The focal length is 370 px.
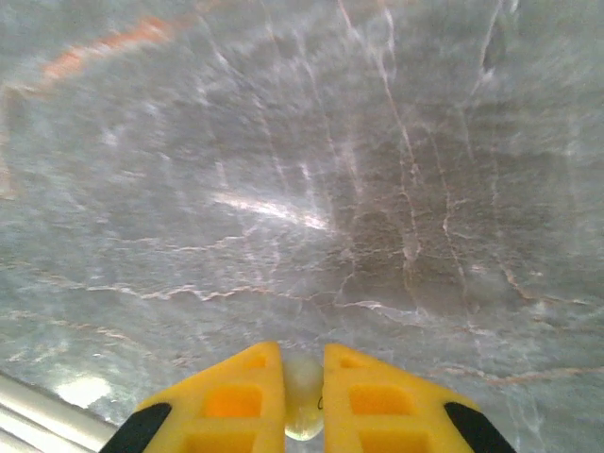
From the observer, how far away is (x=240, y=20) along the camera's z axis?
0.301 feet

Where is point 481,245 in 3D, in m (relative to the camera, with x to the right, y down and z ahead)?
(0.044, 0.006, 0.093)

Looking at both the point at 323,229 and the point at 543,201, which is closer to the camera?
the point at 543,201

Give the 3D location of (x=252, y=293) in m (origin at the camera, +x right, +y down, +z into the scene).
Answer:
(-0.018, 0.024, 0.125)

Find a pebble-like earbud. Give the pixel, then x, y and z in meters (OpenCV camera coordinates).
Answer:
(302, 402), at (-0.001, 0.043, 0.088)

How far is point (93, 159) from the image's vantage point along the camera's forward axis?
12.6 cm

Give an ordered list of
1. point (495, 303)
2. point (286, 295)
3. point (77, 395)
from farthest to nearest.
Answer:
point (77, 395) → point (286, 295) → point (495, 303)

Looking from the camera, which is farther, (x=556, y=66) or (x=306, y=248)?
(x=306, y=248)

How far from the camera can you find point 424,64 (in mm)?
82

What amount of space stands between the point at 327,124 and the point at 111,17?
70 mm

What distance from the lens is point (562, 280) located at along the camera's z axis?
0.089m

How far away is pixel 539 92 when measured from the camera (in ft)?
0.251

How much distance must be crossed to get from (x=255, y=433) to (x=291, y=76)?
78mm

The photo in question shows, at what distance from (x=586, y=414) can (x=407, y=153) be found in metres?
0.088

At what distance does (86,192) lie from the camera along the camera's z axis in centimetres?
13.4

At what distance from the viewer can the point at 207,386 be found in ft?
0.229

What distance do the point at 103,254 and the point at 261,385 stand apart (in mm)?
105

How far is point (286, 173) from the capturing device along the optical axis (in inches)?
4.07
